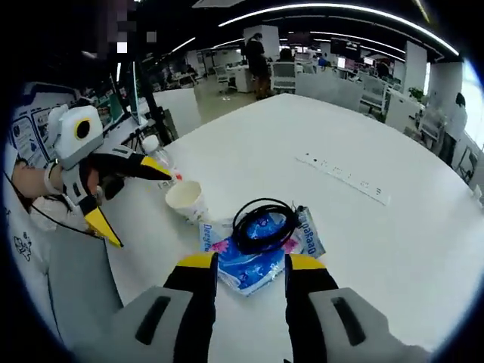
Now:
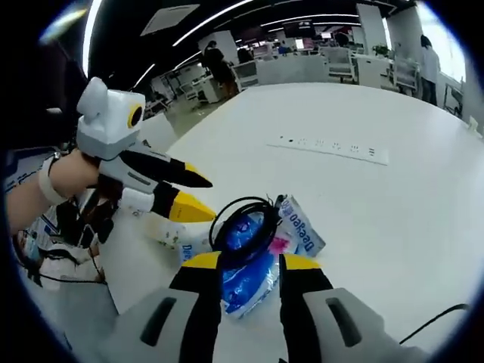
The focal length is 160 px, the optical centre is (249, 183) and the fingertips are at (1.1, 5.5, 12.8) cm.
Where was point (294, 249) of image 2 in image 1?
[300, 251]
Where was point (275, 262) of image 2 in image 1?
[284, 256]
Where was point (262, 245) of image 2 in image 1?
[278, 241]
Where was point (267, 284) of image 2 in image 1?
[272, 274]
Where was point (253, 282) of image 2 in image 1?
[263, 269]
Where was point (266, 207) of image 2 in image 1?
[288, 212]
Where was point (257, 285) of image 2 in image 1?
[265, 272]
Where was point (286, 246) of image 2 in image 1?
[294, 247]
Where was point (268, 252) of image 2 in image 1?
[281, 248]
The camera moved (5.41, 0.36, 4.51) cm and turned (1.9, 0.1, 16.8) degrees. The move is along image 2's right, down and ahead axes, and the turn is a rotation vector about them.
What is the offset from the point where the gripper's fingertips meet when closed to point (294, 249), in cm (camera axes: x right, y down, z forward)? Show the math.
Match in image 1: (300, 251)
Lens distortion: too large to triangulate
Estimated depth ≈ 19.3 cm
Right of the camera ≈ 5.9 cm
Down from the camera ≈ 8.7 cm
Offset = (right, down, depth) - fingertips = (5.9, 8.7, 19.3) - (1.1, 5.5, 12.8) = (4.8, 3.2, 6.5) cm
Between the fingers? no
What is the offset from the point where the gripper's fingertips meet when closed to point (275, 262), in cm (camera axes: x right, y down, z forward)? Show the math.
Match in image 1: (284, 256)
Lens distortion: too large to triangulate
Estimated depth ≈ 18.7 cm
Right of the camera ≈ 3.3 cm
Down from the camera ≈ 10.1 cm
Offset = (right, down, depth) - fingertips = (3.3, 10.1, 18.7) - (1.1, 5.5, 12.8) = (2.2, 4.6, 5.9) cm
Between the fingers? no
